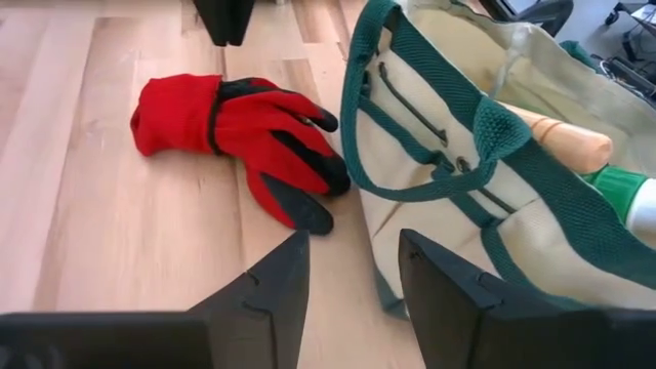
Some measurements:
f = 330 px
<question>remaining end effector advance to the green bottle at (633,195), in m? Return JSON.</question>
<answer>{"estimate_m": 0.040}</answer>
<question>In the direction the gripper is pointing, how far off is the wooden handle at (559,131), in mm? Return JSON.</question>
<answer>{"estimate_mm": 41}</answer>
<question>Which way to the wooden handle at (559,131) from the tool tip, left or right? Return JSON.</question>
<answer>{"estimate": "right"}</answer>
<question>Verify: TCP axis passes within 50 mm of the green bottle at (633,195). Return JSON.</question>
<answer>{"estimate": false}</answer>
